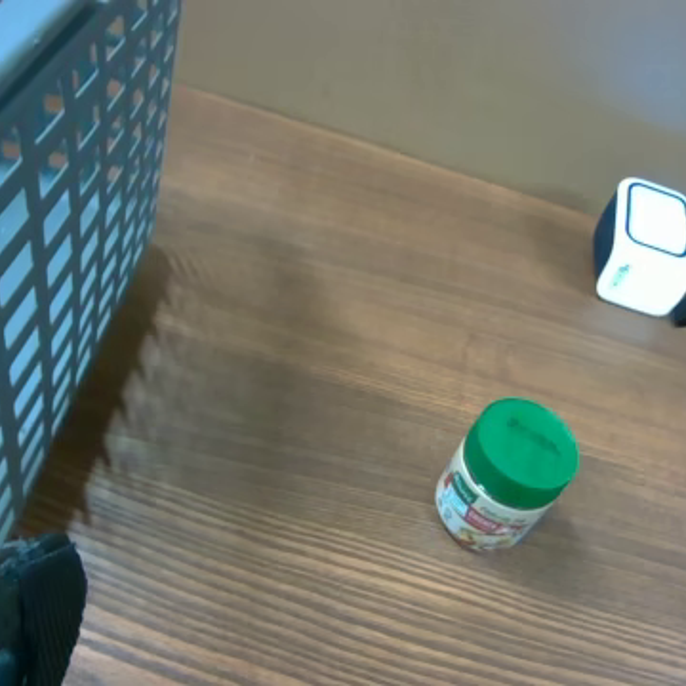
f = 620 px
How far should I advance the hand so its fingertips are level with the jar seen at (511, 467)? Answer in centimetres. It's 21.7 centimetres.
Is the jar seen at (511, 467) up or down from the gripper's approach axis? Move the gripper down.
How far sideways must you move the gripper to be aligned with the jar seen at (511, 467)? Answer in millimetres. Close to 64 millimetres to the right.
